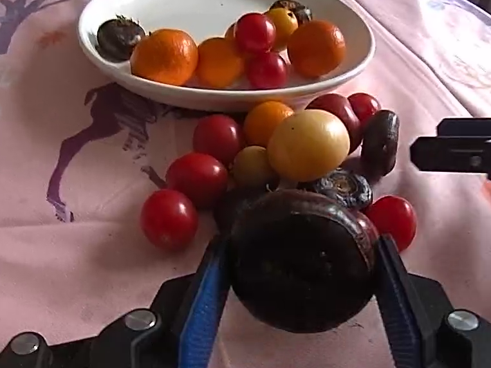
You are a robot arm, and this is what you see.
Using the wrist camera's axes, express the position of the white plate located at (200, 2) relative to the dark purple fruit located at (300, 251) as left/right, up/down and forward/back distances. Answer: Left by 10.6 centimeters / up by 18.3 centimeters / forward by 28.4 centimeters
Is the dark purple fruit located at (300, 251) thinner than 2 centimeters across? (yes/no) Answer: No
Is the 2 centimeters opening of the gripper too small for the yellow fruit located at (307, 147)? (yes/no) Answer: Yes
Moving the yellow fruit located at (307, 147) toward the white plate located at (200, 2): is that a move to the left or to the right in this view? Answer: Left
In comparison to the yellow fruit located at (307, 147), how is the white plate located at (200, 2) placed relative to the camera: closer or farther? Answer: Farther
